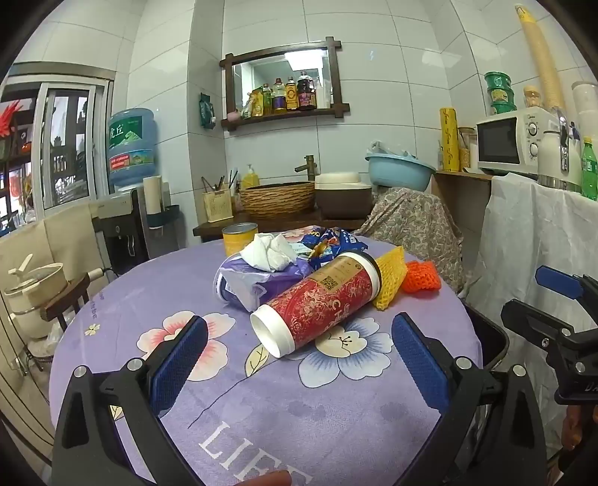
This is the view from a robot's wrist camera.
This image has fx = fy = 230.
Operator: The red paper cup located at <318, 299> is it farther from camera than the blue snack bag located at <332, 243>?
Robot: no
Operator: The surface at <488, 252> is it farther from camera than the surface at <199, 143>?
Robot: no
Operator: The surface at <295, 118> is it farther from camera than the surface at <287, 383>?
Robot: yes
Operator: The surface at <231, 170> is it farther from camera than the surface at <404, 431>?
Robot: yes
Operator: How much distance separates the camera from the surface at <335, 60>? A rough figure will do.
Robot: The distance between the lens and the surface at <335, 60> is 1016 mm.
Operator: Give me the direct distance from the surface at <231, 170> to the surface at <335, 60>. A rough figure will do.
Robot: Going straight from the surface at <231, 170> to the surface at <335, 60> covers 971 mm.
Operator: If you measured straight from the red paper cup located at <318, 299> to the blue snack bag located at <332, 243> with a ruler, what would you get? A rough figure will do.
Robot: Taking depth into account, the red paper cup located at <318, 299> and the blue snack bag located at <332, 243> are 147 mm apart.
